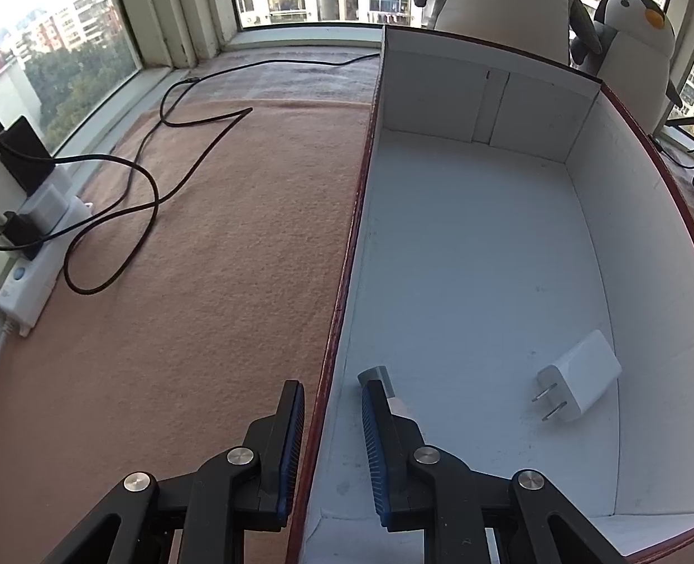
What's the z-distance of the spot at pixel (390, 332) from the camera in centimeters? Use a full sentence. Along the camera's viewing axis, the spot at pixel (390, 332) is 19.3 centimetres out.
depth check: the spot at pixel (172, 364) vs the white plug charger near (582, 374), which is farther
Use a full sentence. Of the spot at pixel (172, 364) and the white plug charger near (582, 374), the more remote from the camera is the spot at pixel (172, 364).
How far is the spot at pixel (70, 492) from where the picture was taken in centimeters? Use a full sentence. The camera is separated from the spot at pixel (70, 492) by 13.6 centimetres.
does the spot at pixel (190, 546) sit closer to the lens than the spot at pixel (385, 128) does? Yes.
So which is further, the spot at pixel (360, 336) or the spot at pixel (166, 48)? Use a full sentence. Between the spot at pixel (166, 48) and the spot at pixel (360, 336), the one that lies farther from the camera is the spot at pixel (166, 48).
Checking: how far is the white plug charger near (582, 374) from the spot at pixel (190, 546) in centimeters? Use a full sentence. The distance from the white plug charger near (582, 374) to the spot at pixel (190, 546) is 19.4 centimetres.
